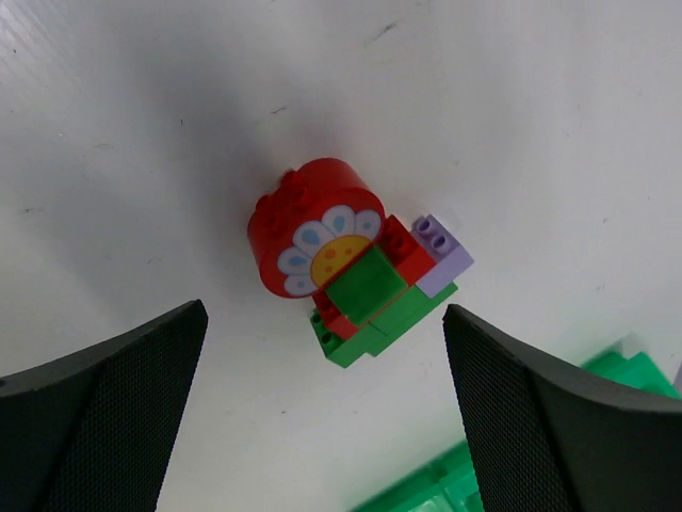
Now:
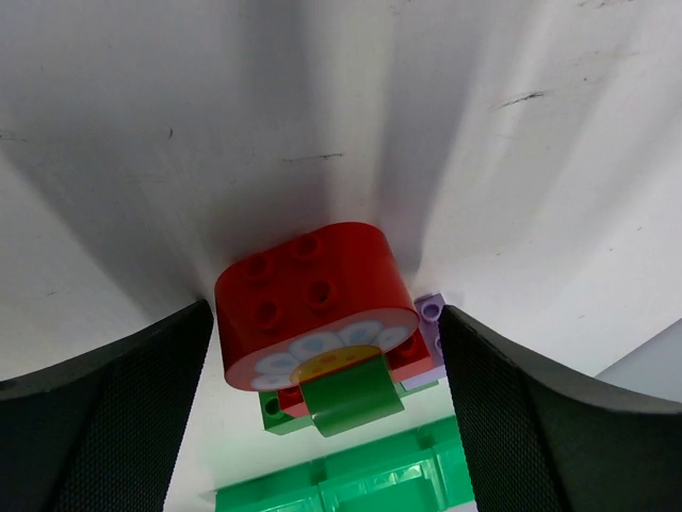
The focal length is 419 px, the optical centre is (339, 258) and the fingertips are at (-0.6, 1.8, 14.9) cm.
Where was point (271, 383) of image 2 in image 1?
[300, 287]
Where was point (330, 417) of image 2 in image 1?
[361, 314]
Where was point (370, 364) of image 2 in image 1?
[366, 254]
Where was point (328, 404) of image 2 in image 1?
[354, 302]
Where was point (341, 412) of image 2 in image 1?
[366, 306]
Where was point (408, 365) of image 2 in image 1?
[408, 259]
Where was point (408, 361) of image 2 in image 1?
[406, 255]
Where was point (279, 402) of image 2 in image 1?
[324, 323]
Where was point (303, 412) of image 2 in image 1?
[347, 329]
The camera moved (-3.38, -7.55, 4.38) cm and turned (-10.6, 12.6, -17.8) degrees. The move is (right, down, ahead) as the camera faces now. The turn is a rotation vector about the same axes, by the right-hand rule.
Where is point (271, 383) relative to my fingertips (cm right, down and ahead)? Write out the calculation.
Same point in image 1: (300, 287)
Lens distortion: small
Without the rotation = (300, 287) rotated by (10.6, -12.6, 17.8) degrees = (209, 181)
Shift in y = 181 - 383 = -202 px
Pixels from centre = 181 - 258 = -77 px
Depth = (focal length · move down - pixels from centre · move ahead) / shift = (419 · (-7.55) - (-77) · 4.38) / (-202) = (-3163.45 - (-337.26)) / (-202) = -2826.19 / (-202) = 14.0 cm
Right of the camera = (x - centre x) · depth / focal length = (271 - 339) · 14.0 / 419 = -2.3 cm
Down from the camera = (y - centre y) · depth / focal length = (383 - 258) · 14.0 / 419 = 4.2 cm
From the fingertips = (right, down, depth) - fingertips = (-2.3, 4.2, 14.0) - (-0.6, 1.8, 14.9) = (-1.7, 2.4, -0.9) cm
Between the fingers? yes
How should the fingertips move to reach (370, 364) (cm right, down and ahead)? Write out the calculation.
Same point in image 1: (366, 254)
Lens distortion: small
Without the rotation = (366, 254) rotated by (10.6, -12.6, 17.8) degrees = (286, 170)
Shift in y = 170 - 364 = -194 px
Pixels from centre = 170 - 258 = -88 px
Depth = (focal length · move down - pixels from centre · move ahead) / shift = (419 · (-7.55) - (-88) · 4.38) / (-194) = (-3163.45 - (-385.44)) / (-194) = -2778.01 / (-194) = 14.3 cm
Right of the camera = (x - centre x) · depth / focal length = (370 - 339) · 14.3 / 419 = 1.1 cm
Down from the camera = (y - centre y) · depth / focal length = (364 - 258) · 14.3 / 419 = 3.6 cm
From the fingertips = (right, down, depth) - fingertips = (1.1, 3.6, 14.3) - (-0.6, 1.8, 14.9) = (1.7, 1.8, -0.6) cm
Between the fingers? yes
